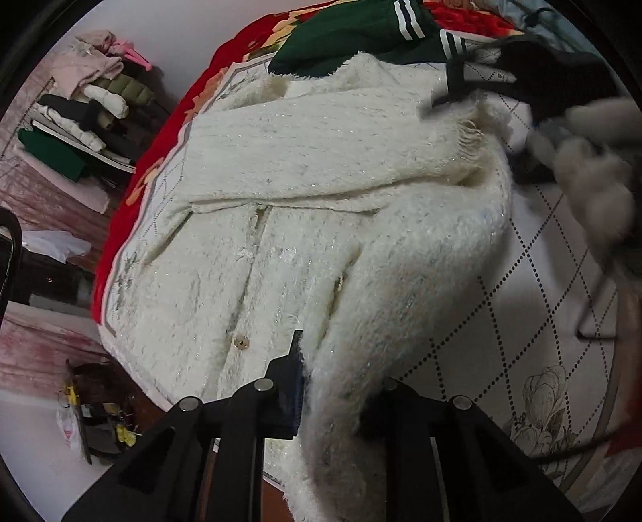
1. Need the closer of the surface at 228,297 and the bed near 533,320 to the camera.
Should be the bed near 533,320.
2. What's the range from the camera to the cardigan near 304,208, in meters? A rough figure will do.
The depth is 0.23 m.
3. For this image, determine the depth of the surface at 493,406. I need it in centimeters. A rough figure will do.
The camera is 13 cm from the surface at 493,406.
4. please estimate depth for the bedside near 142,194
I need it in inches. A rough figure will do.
17 in or so.
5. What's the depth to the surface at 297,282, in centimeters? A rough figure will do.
20 cm or so.
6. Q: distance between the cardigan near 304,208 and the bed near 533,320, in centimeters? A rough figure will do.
Around 22 cm, point to point.
